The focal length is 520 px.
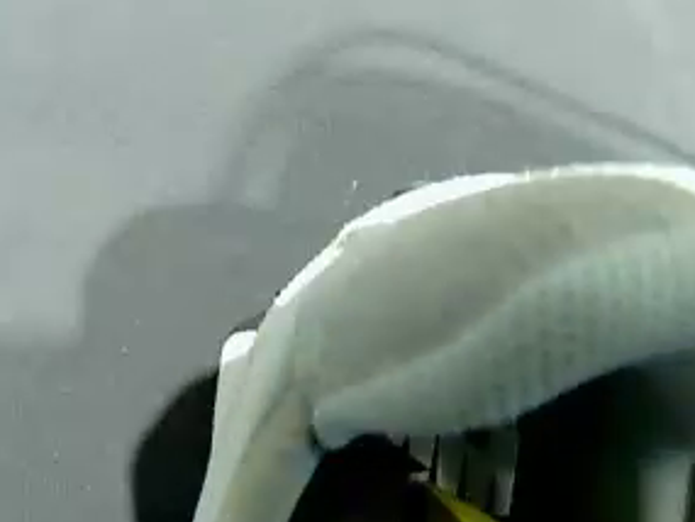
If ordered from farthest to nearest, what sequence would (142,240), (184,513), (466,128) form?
(466,128)
(142,240)
(184,513)

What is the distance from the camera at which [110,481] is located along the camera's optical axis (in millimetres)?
122

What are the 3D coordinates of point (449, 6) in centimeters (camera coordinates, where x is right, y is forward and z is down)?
(3.8, 18.8, -10.4)

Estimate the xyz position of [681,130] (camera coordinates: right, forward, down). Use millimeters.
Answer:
(147, 192, -62)

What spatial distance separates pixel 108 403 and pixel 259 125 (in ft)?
0.31

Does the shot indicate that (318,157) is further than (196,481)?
Yes

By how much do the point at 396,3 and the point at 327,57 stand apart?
0.134 feet

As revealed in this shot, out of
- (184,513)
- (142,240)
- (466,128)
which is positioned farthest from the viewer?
(466,128)

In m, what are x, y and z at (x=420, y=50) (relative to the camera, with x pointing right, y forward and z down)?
(0.025, 0.178, -0.078)

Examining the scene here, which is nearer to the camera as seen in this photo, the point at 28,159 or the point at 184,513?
the point at 184,513

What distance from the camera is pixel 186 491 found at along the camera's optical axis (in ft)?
0.41

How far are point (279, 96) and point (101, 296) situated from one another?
0.08m

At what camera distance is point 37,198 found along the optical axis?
0.14 m

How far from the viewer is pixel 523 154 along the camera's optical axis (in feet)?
0.56

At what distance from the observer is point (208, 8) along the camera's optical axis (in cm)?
17.1

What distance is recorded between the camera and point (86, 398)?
0.419 ft

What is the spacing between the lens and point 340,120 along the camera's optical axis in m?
0.16

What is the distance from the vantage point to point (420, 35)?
0.593ft

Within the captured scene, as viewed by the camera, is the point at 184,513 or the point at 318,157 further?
the point at 318,157

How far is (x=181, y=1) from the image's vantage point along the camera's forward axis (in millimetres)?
171

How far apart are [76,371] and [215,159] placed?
0.245ft

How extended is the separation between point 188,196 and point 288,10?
81mm
